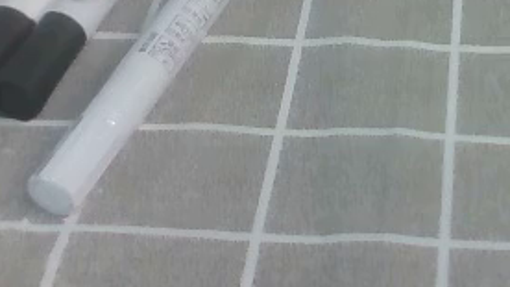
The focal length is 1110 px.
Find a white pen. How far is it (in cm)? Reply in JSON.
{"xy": [150, 67], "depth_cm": 33.2}
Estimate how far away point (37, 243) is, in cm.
28.6
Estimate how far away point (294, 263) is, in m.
0.279
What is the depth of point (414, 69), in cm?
33.4
